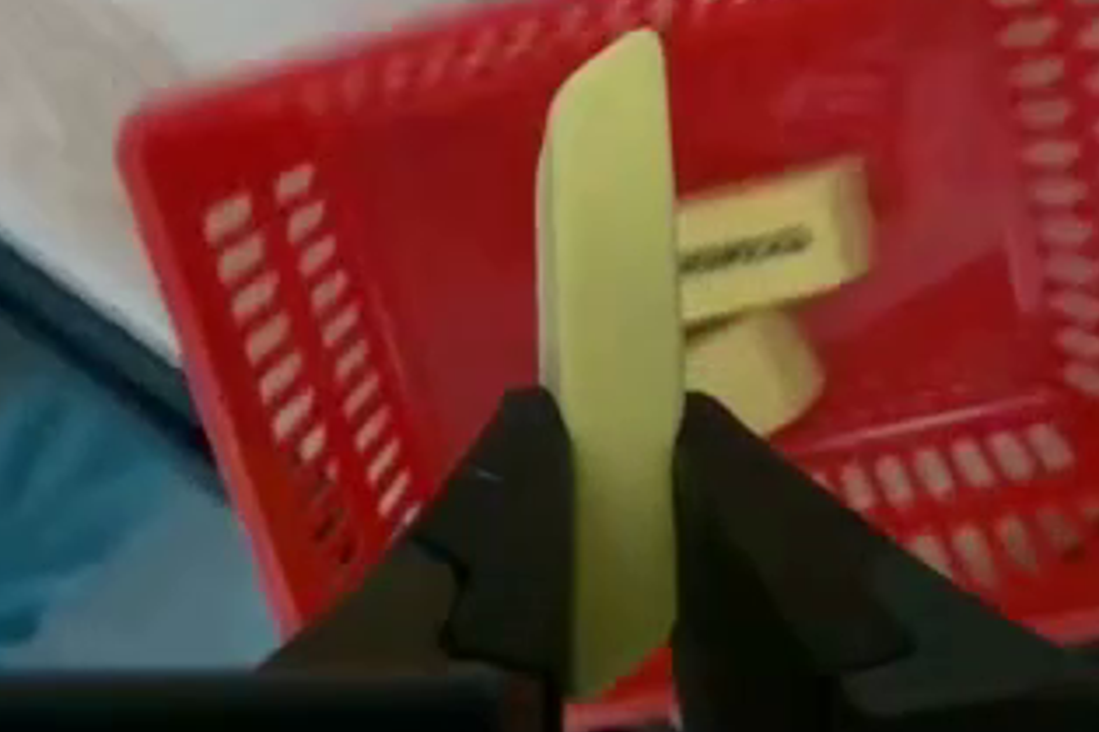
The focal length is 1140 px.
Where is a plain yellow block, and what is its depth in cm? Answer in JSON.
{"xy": [771, 236], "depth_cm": 19.4}
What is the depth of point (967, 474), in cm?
20.0
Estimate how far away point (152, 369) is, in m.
0.236
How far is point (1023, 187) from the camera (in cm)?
20.0
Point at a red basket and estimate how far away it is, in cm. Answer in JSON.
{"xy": [967, 33], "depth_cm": 19.9}
